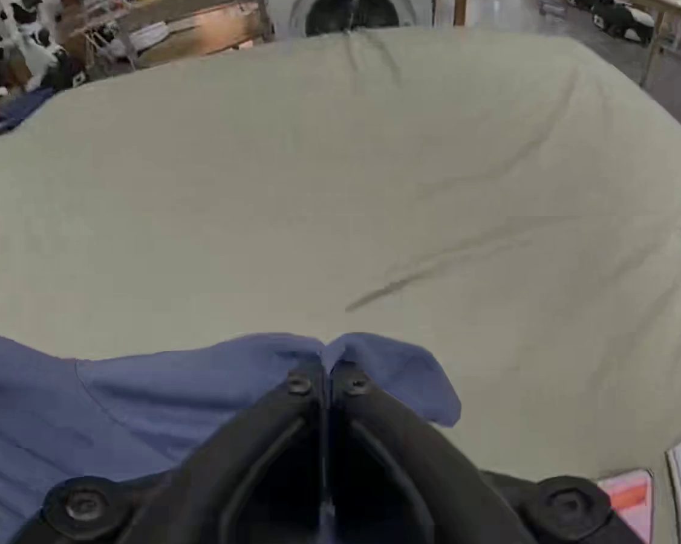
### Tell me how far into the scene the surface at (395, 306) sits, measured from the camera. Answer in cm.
27.7 cm.

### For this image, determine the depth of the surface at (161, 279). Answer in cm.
31.2 cm.

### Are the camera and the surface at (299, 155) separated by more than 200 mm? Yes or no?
yes

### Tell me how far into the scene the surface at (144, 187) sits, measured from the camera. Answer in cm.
Around 40.4 cm.

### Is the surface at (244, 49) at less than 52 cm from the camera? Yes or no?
no

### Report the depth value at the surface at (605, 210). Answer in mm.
Close to 308 mm.

